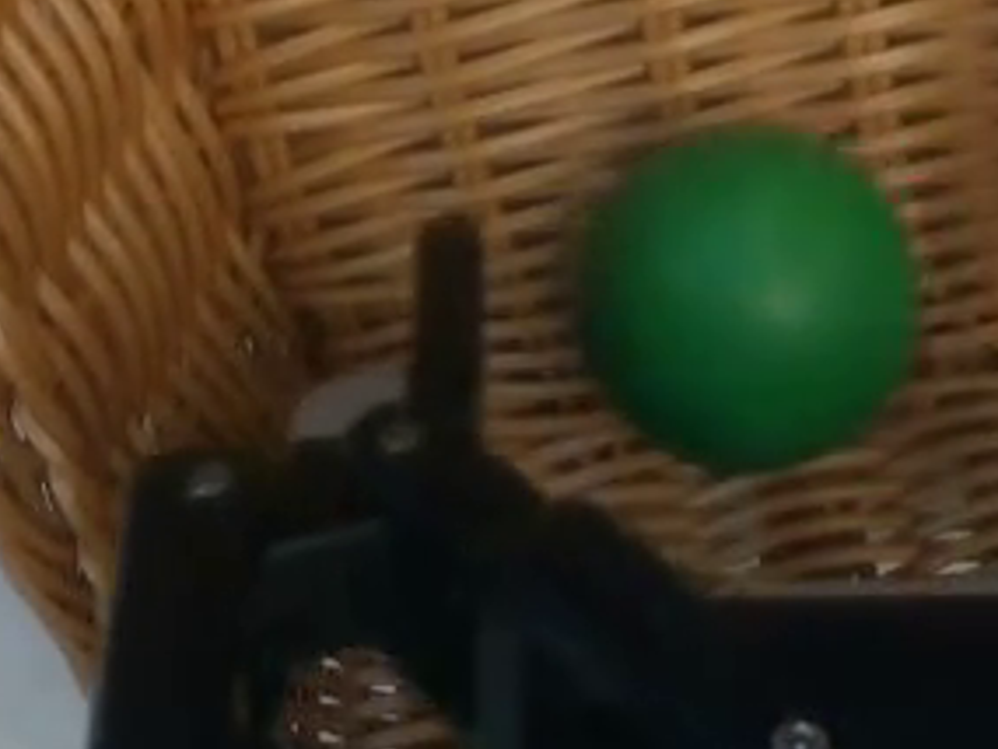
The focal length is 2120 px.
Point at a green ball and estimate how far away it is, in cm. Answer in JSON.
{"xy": [747, 285], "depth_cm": 25.8}
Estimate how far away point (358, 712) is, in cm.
28.8
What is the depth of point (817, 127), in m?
0.281
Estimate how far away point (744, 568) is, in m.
0.293
